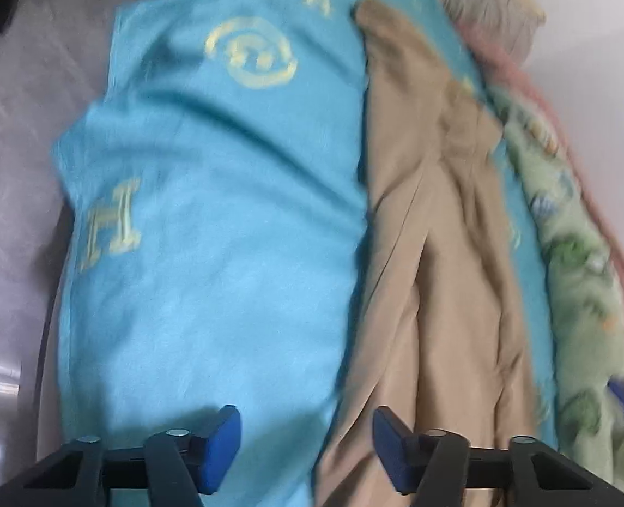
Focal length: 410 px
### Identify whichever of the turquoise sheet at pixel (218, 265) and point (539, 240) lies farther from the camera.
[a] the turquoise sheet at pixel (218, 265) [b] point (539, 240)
b

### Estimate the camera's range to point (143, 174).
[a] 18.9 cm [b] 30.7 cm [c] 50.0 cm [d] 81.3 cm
a

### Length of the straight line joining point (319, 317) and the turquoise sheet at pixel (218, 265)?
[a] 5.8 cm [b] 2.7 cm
a

